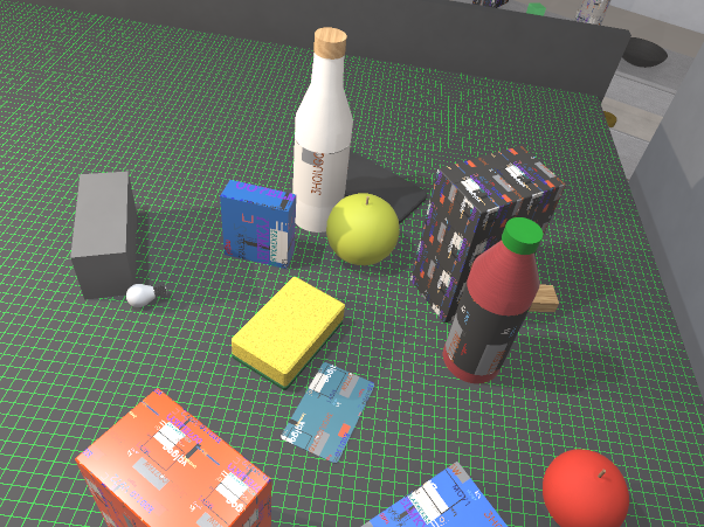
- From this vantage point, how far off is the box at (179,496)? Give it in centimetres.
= 34.3
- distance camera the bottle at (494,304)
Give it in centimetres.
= 49.5
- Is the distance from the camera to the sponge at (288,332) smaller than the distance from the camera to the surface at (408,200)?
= Yes.
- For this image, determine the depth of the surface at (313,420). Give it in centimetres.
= 53.8
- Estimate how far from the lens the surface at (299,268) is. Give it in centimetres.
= 65.9
